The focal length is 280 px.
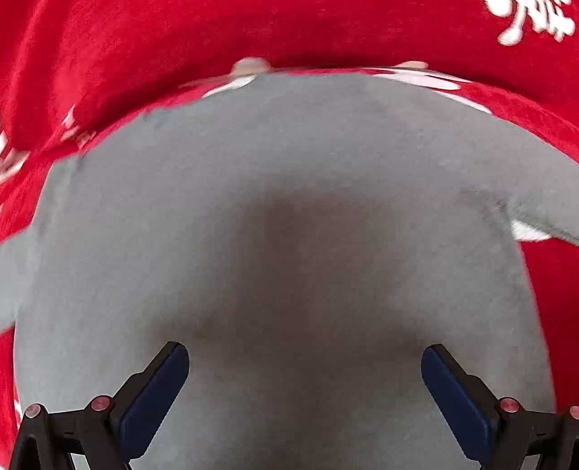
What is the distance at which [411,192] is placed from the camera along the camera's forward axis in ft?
0.535

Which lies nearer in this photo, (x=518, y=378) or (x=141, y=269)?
(x=518, y=378)

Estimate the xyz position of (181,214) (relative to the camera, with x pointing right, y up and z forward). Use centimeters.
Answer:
(-6.9, 1.4, 17.0)

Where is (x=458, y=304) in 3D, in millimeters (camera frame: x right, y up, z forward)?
(91, -36, 128)

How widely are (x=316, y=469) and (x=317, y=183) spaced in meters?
0.160

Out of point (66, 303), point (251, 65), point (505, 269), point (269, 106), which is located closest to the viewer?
point (505, 269)

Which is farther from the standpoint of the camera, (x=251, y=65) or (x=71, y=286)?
(x=251, y=65)

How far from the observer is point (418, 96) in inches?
9.03

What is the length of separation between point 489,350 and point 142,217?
0.228m

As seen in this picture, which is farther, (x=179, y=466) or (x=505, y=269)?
(x=505, y=269)

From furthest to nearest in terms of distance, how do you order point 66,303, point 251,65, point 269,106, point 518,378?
point 251,65, point 269,106, point 66,303, point 518,378

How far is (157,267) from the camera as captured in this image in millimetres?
155

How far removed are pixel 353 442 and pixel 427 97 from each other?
291 mm

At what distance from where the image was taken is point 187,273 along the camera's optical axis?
0.152 m

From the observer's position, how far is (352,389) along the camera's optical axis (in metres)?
0.115

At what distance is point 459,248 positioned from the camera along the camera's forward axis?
0.143 metres

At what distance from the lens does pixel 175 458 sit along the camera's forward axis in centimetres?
10.4

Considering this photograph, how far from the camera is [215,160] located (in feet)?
0.629

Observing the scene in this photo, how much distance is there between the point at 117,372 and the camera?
0.425ft

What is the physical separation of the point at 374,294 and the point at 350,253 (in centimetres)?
2.6

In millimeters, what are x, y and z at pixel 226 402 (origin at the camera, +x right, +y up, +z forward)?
(-33, -82, 119)

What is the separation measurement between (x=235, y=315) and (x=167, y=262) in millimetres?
54

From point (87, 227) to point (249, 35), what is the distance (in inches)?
9.09
